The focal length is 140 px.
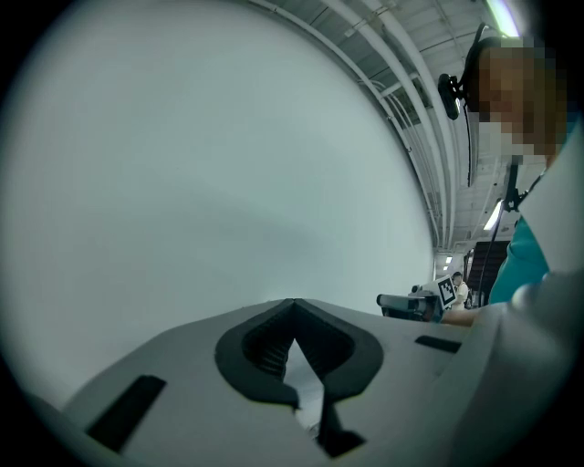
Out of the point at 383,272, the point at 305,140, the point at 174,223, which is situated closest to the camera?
the point at 174,223

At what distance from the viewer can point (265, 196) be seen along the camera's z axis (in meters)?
0.262

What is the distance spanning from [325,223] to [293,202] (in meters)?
0.110

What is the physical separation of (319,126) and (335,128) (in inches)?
3.63

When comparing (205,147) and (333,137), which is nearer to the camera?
(205,147)

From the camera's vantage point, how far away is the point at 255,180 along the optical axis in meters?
0.250

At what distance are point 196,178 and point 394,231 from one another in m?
0.871

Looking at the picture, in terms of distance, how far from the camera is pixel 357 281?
0.443m

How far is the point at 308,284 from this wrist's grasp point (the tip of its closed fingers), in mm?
222

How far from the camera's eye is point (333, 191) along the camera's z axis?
15.02 inches

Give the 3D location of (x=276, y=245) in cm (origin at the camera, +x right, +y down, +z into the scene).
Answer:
(-3.2, 2.7, 27.3)

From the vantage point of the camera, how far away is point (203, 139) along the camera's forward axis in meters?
0.194

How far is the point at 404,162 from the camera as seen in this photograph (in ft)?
3.179

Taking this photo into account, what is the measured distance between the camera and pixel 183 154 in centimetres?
17.7

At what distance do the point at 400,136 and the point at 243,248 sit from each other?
1572 mm

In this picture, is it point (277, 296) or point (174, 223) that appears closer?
point (174, 223)

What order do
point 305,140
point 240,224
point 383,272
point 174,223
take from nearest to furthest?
point 174,223, point 240,224, point 305,140, point 383,272

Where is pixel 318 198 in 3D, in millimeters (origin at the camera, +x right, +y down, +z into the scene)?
(65, -88, 344)

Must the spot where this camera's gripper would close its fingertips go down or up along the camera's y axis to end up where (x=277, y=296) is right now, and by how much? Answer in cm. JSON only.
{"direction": "down", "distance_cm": 8.1}

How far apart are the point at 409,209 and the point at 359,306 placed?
922 millimetres

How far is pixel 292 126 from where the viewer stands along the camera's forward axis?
0.307 m

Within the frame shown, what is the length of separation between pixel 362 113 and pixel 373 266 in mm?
835

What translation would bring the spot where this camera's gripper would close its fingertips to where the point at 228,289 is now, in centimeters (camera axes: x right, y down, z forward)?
(-11.9, 4.5, 10.5)

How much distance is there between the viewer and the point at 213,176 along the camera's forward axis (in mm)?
207

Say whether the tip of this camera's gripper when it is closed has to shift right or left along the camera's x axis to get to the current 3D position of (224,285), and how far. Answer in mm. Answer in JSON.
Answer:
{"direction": "left", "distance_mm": 125}

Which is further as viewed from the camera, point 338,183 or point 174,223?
point 338,183

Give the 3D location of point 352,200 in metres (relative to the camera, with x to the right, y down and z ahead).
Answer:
(0.202, -0.109, 0.437)
